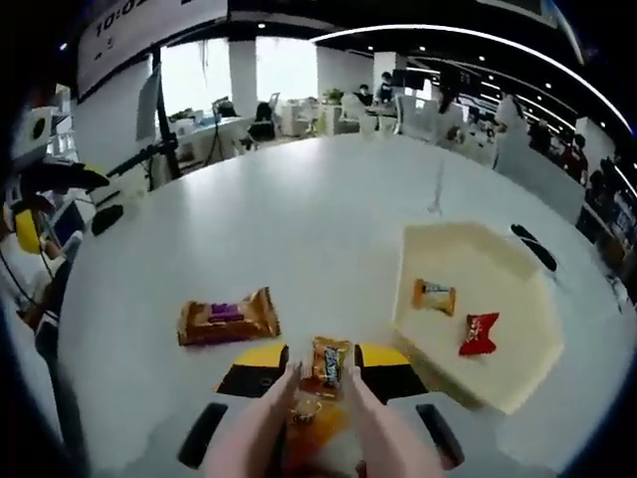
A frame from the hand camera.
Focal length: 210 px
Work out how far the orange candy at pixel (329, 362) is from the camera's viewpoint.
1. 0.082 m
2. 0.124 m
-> 2
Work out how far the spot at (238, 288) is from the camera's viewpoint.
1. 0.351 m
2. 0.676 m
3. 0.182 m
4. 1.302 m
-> 3
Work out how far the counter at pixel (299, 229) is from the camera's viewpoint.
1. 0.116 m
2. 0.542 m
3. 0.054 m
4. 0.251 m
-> 4
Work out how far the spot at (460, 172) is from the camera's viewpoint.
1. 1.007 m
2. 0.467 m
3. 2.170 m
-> 2
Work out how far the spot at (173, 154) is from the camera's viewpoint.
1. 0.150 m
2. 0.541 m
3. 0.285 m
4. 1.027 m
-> 2
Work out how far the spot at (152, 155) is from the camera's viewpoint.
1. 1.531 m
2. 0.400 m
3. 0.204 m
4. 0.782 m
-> 2
